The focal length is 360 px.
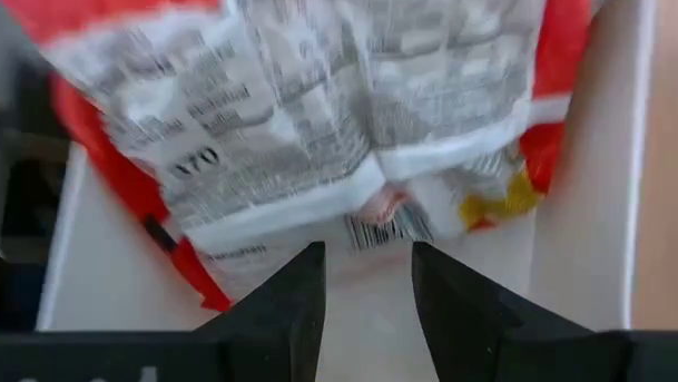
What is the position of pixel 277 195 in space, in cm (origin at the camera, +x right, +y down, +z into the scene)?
(-1.6, 0.1, 9.7)

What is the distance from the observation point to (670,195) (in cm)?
12.3

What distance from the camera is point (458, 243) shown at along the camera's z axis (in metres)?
0.132

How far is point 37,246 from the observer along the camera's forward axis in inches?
5.94

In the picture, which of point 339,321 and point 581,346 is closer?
point 581,346

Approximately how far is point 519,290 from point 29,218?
19.6cm

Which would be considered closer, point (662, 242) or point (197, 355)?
point (197, 355)

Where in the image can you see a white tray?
(588, 213)

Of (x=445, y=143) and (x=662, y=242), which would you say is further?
(x=662, y=242)

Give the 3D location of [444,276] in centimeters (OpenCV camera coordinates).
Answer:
(2.4, 1.9, 8.1)

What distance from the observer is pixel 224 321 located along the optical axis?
0.201 ft

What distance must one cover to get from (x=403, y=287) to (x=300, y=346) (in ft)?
0.236

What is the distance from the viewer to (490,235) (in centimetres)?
13.1

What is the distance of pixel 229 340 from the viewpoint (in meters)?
0.037

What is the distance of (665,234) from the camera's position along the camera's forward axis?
0.123 m

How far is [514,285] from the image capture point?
128mm

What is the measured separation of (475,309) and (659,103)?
11.5cm

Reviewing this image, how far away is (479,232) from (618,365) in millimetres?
97
